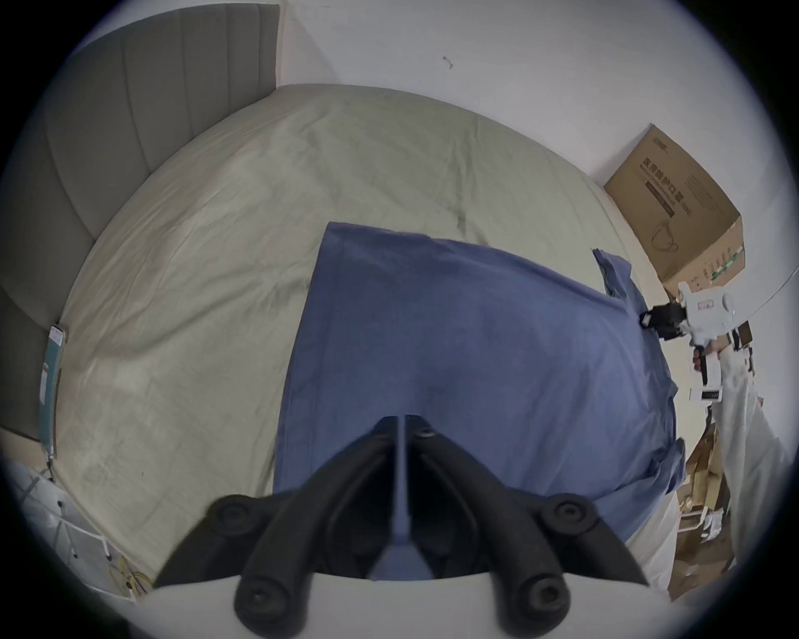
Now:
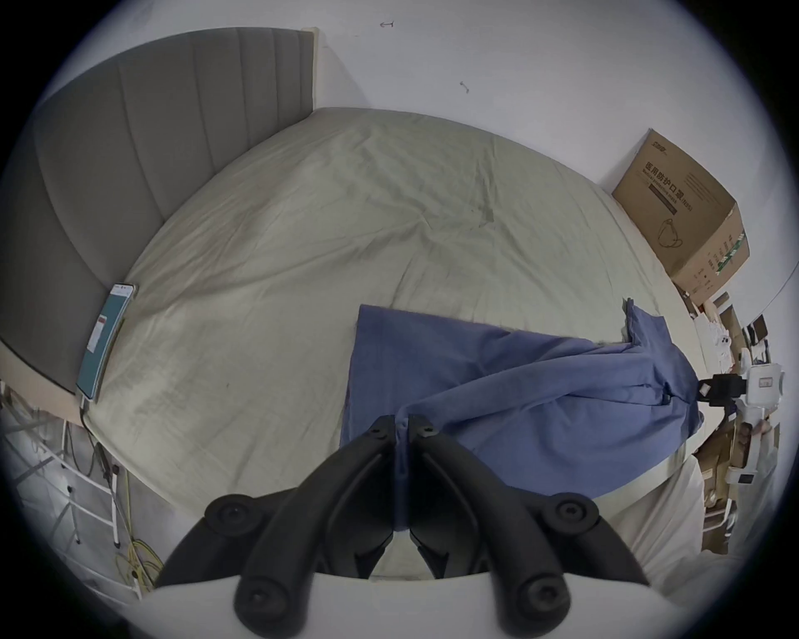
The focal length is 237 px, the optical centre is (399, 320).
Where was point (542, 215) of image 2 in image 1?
[530, 215]
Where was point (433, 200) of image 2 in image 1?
[386, 198]
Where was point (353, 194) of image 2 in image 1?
[279, 195]
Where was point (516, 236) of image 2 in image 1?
[496, 248]
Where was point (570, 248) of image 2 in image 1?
[563, 260]
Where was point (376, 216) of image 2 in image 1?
[302, 229]
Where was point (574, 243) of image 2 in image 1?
[567, 253]
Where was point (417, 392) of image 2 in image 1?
hidden
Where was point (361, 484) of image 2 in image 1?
on the gripper
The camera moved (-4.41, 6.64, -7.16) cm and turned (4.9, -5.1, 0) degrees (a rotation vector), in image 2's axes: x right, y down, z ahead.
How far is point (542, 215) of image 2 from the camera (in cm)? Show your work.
In image 1: (530, 215)
Lens distortion: too large to triangulate
Estimated depth ≈ 38.0 cm
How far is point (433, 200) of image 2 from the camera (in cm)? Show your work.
In image 1: (386, 198)
Lens distortion: too large to triangulate
Estimated depth ≈ 32.9 cm
